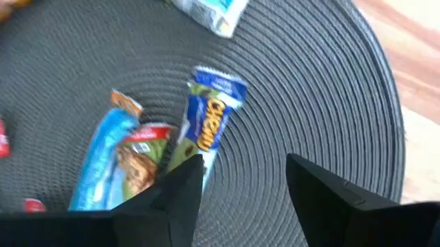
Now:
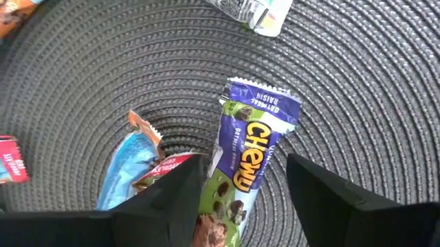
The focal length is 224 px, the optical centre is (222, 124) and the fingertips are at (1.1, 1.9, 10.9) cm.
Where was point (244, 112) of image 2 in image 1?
[206, 92]
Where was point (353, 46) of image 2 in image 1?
[285, 49]
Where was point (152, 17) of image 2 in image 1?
[135, 18]
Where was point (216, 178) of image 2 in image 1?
[183, 144]
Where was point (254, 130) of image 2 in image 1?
[212, 105]
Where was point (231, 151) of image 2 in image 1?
[196, 122]
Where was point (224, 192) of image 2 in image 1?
[189, 153]
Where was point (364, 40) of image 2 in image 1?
[292, 45]
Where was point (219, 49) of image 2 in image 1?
[188, 46]
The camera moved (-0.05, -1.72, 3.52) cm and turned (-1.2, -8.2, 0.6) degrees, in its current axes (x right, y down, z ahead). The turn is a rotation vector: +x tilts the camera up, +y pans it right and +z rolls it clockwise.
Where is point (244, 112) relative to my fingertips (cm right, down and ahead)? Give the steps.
In image 1: (206, 92)
Lens distortion: small
Corrected for the turn = (206, 92) rotated by (1.2, 8.2, -0.6) degrees = (238, 87)
Disparity in y = 87 - 112 = -25 px
Pixels from centre = 87 - 124 = -37 px
Depth = (focal length * move down - pixels from centre * move ahead) / disparity = (224 * (-1.72) - (-37) * 3.52) / (-25) = (-385.28 - (-130.24)) / (-25) = -255.04 / (-25) = 10.2 cm
Right of the camera = (x - centre x) * depth / focal length = (244 - 222) * 10.2 / 224 = 1.0 cm
Down from the camera = (y - centre y) * depth / focal length = (112 - 124) * 10.2 / 224 = -0.5 cm
Offset = (right, down, depth) - fingertips = (1.0, -0.5, 10.2) - (1.1, 1.9, 10.9) = (-0.1, -2.4, -0.7) cm
Between the fingers? no
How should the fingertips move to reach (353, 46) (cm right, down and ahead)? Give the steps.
In image 1: (285, 49)
Lens distortion: small
Corrected for the turn = (285, 49) rotated by (1.2, 8.2, -0.6) degrees = (321, 39)
Disparity in x = 321 - 353 = -32 px
Pixels from centre = 321 - 222 = 99 px
Depth = (focal length * move right - pixels from centre * move ahead) / disparity = (224 * (-0.05) - 99 * 3.52) / (-32) = (-11.2 - 348.48) / (-32) = -359.68 / (-32) = 11.2 cm
Right of the camera = (x - centre x) * depth / focal length = (353 - 222) * 11.2 / 224 = 6.5 cm
Down from the camera = (y - centre y) * depth / focal length = (46 - 124) * 11.2 / 224 = -3.9 cm
Offset = (right, down, depth) - fingertips = (6.5, -3.9, 11.2) - (1.1, 1.9, 10.9) = (5.4, -5.8, 0.3) cm
Between the fingers? no
